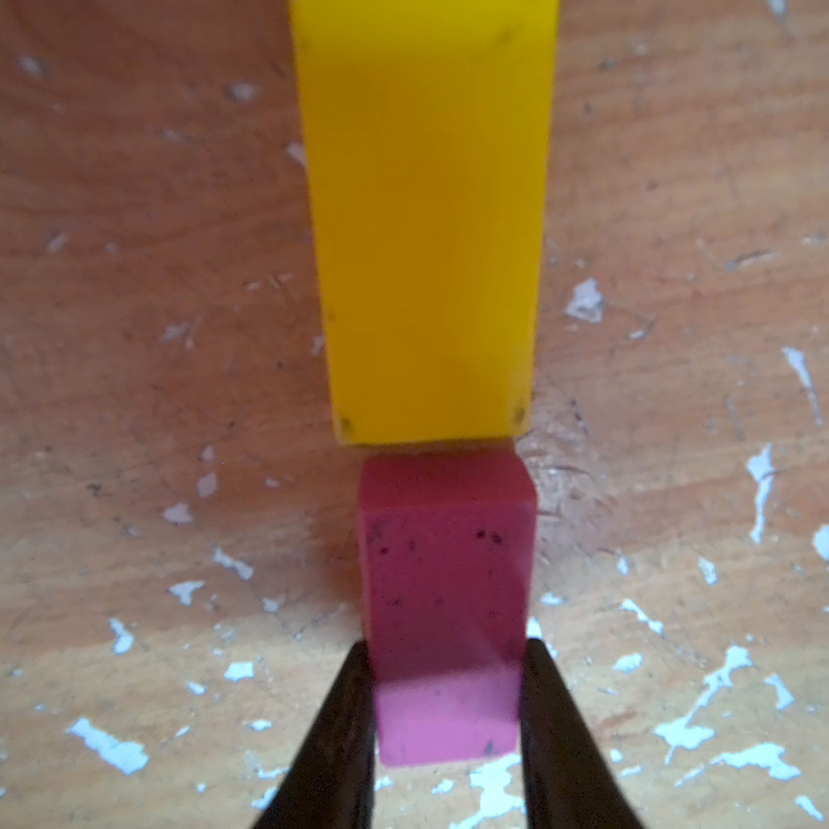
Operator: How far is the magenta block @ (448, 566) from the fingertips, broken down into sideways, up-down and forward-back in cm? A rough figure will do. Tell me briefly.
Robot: Go 0 centimeters left, 3 centimeters up and 1 centimeter back.
